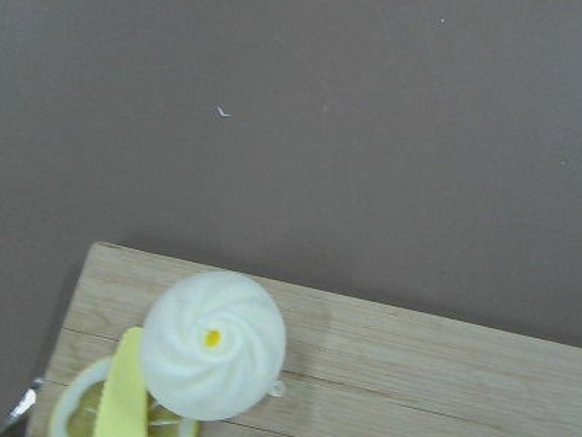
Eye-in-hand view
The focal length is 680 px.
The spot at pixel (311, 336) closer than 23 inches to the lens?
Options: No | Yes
Yes
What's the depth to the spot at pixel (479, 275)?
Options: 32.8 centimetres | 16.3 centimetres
32.8 centimetres
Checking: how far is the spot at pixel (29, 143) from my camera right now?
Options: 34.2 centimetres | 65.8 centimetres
34.2 centimetres
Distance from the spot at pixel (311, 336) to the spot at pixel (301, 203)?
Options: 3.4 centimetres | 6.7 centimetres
6.7 centimetres
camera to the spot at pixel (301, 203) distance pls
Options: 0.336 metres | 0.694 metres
0.336 metres
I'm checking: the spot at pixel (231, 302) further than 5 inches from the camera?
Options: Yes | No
Yes
